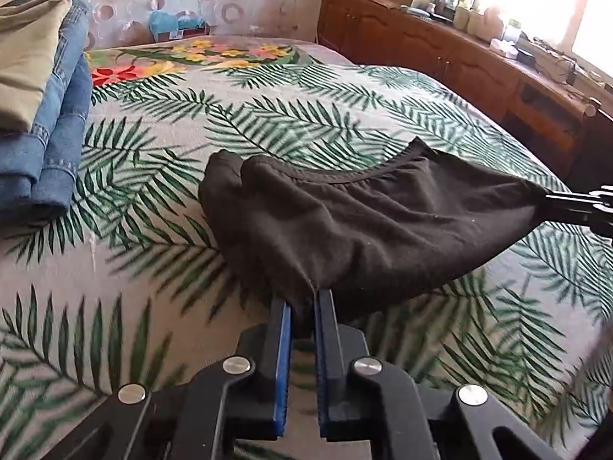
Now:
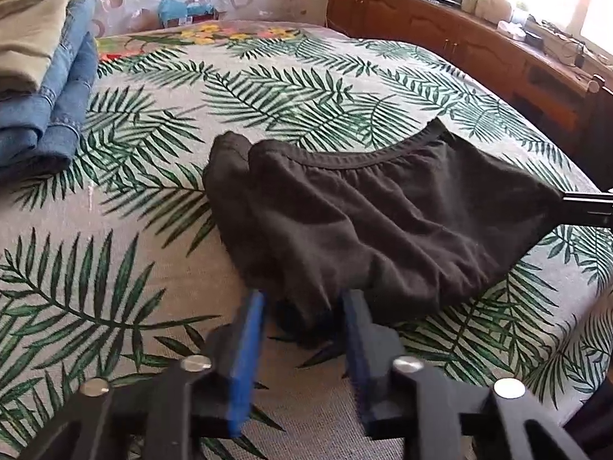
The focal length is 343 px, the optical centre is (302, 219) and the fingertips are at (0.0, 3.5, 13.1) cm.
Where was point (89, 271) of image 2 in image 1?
[100, 342]
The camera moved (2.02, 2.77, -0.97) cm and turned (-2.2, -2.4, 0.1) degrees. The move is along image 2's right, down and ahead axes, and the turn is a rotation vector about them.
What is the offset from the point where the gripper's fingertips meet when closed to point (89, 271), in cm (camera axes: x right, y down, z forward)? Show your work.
Match in image 1: (100, 342)
Lens distortion: too large to triangulate
Depth by eye ≈ 15.7 cm
Right of the camera ≈ -11.5 cm
Down from the camera ≈ 2.8 cm
From the fingertips = (right, down, depth) − fingertips = (-11.5, 2.8, 15.7) − (0.0, 3.5, 13.1) = (-11.5, -0.7, 2.6) cm
Between the fingers? no
